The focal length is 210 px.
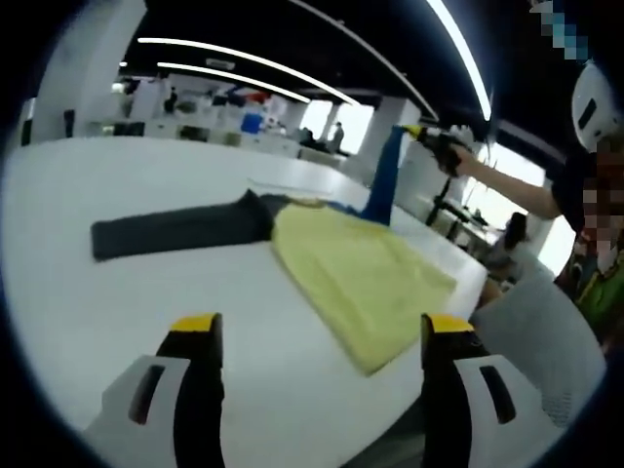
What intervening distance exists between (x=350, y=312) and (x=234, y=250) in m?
0.18

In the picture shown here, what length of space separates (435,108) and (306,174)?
451.2cm

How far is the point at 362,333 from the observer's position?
0.21 m

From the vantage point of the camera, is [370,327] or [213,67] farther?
[213,67]

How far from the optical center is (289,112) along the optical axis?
19.157 feet

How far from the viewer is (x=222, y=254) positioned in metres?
0.25

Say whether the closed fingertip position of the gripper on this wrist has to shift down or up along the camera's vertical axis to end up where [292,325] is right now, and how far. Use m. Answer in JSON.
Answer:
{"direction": "down", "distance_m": 0.047}

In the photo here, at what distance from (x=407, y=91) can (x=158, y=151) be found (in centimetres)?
457.0

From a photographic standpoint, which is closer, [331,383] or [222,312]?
[331,383]

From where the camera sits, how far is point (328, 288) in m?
0.27

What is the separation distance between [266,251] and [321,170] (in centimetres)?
96.3

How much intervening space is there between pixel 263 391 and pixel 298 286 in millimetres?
145

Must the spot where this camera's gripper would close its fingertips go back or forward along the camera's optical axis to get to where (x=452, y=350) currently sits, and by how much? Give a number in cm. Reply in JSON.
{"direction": "back", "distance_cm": 5.7}

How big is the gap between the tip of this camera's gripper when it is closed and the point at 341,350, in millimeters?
94

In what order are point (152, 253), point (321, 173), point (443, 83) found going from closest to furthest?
1. point (152, 253)
2. point (321, 173)
3. point (443, 83)

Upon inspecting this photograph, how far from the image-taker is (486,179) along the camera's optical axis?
0.36m

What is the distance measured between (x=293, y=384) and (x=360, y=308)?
13.9 centimetres

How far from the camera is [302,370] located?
15.0 centimetres

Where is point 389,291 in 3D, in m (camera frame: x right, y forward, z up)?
(0.110, 0.304, -0.097)

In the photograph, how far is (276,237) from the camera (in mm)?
320

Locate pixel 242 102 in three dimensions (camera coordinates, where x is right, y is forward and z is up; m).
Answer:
(-2.382, 5.155, 3.875)

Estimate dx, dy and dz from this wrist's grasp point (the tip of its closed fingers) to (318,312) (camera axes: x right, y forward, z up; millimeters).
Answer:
(1, 97, -44)

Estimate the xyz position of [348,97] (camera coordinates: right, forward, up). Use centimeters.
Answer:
(79.4, 489.9, 366.4)

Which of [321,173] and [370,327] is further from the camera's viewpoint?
[321,173]

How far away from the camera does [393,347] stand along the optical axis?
0.20 meters

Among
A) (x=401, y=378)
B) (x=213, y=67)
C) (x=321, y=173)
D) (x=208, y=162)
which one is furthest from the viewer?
(x=213, y=67)

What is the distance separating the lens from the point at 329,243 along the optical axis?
1.250 ft
